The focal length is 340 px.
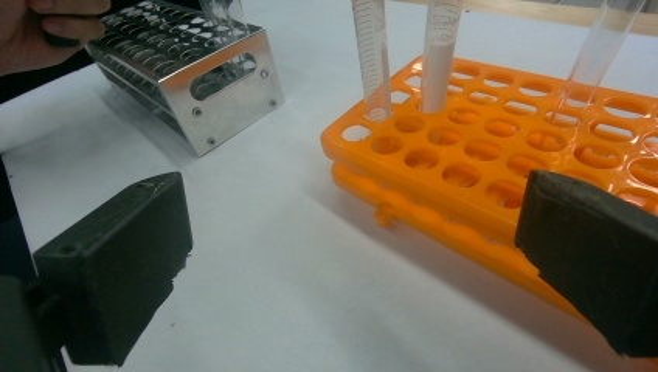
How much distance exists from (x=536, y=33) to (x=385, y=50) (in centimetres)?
25.5

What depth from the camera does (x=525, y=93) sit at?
0.665ft

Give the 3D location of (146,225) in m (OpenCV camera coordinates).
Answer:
(-0.038, 0.008, 0.070)

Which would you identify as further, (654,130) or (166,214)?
(654,130)

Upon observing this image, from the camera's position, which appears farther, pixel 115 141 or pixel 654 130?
pixel 115 141

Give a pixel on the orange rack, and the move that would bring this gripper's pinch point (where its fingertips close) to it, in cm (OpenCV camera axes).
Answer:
(498,155), offset (7.8, -2.2, 5.9)

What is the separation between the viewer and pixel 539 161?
6.42 inches

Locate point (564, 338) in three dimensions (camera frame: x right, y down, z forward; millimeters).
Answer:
(107, 69, 152)

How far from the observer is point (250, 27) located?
0.293 metres

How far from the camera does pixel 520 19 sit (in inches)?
14.58

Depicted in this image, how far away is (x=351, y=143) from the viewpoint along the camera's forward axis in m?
0.196

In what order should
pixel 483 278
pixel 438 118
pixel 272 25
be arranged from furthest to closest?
pixel 272 25
pixel 438 118
pixel 483 278

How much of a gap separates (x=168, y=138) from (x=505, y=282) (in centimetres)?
30.6

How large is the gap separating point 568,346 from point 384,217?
0.103m

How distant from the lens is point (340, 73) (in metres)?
0.358

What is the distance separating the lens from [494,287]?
173 millimetres

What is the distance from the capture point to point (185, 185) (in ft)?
0.897

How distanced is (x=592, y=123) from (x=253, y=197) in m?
0.211
